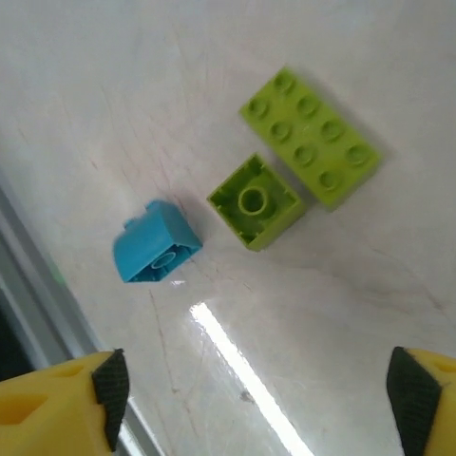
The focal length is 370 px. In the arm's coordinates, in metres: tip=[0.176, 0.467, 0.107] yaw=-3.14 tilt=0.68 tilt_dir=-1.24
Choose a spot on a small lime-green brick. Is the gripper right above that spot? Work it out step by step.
Small lime-green brick: at (256, 200)
Going straight down, the gripper lands at: (303, 336)
Offset right in the image: about -0.018 m
Offset up in the image: about 0.062 m
Image right, in the arm's axes = (cos(yaw), sin(yaw)) = (cos(-3.14), sin(-3.14)) = (-1.000, -0.002)
Image up, in the arm's axes = (-sin(yaw), cos(yaw)) = (0.002, -1.000)
Move = offset right * image right + offset up * image up = -0.018 * (-1.000, -0.002) + 0.062 * (0.002, -1.000) = (0.018, -0.062) m
Target = tip + move = (0.176, 0.467) + (0.018, -0.062) = (0.194, 0.405) m
Distance to move = sqrt(0.018^2 + (-0.062)^2) = 0.065 m
Lined up (within 0.02 m)? 0.065 >= 0.02, so no
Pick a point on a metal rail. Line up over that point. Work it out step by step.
Metal rail: at (17, 285)
Going straight down, the gripper lands at: (303, 336)
Offset right in the image: about -0.175 m
Offset up in the image: about 0.026 m
Image right, in the arm's axes = (cos(yaw), sin(yaw)) = (cos(-3.14), sin(-3.14)) = (-1.000, -0.002)
Image up, in the arm's axes = (-sin(yaw), cos(yaw)) = (0.002, -1.000)
Move = offset right * image right + offset up * image up = -0.175 * (-1.000, -0.002) + 0.026 * (0.002, -1.000) = (0.175, -0.026) m
Target = tip + move = (0.176, 0.467) + (0.175, -0.026) = (0.351, 0.441) m
Distance to move = sqrt(0.175^2 + (-0.026)^2) = 0.177 m
Lined up before the move (within 0.02 m)? 0.177 >= 0.02, so no
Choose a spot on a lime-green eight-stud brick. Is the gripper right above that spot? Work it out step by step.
Lime-green eight-stud brick: at (312, 150)
Going straight down, the gripper lands at: (303, 336)
Offset right in the image: about 0.009 m
Offset up in the image: about 0.081 m
Image right, in the arm's axes = (cos(yaw), sin(yaw)) = (cos(-3.14), sin(-3.14)) = (-1.000, -0.002)
Image up, in the arm's axes = (-sin(yaw), cos(yaw)) = (0.002, -1.000)
Move = offset right * image right + offset up * image up = 0.009 * (-1.000, -0.002) + 0.081 * (0.002, -1.000) = (-0.009, -0.081) m
Target = tip + move = (0.176, 0.467) + (-0.009, -0.081) = (0.167, 0.386) m
Distance to move = sqrt((-0.009)^2 + (-0.081)^2) = 0.081 m
Lined up (within 0.02 m)? 0.081 >= 0.02, so no
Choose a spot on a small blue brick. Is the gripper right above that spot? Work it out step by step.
Small blue brick: at (155, 243)
Going straight down, the gripper lands at: (303, 336)
Offset right in the image: about -0.062 m
Offset up in the image: about 0.042 m
Image right, in the arm's axes = (cos(yaw), sin(yaw)) = (cos(-3.14), sin(-3.14)) = (-1.000, -0.002)
Image up, in the arm's axes = (-sin(yaw), cos(yaw)) = (0.002, -1.000)
Move = offset right * image right + offset up * image up = -0.062 * (-1.000, -0.002) + 0.042 * (0.002, -1.000) = (0.062, -0.042) m
Target = tip + move = (0.176, 0.467) + (0.062, -0.042) = (0.238, 0.425) m
Distance to move = sqrt(0.062^2 + (-0.042)^2) = 0.075 m
Lined up (within 0.02 m)? 0.075 >= 0.02, so no
